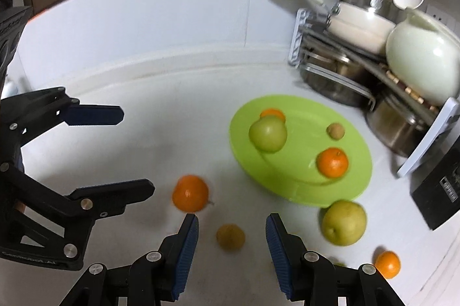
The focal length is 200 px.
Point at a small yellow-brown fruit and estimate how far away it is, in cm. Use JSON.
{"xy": [230, 236], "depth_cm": 18.0}
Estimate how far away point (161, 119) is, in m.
0.32
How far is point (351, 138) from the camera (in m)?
0.29
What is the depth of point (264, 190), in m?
0.24
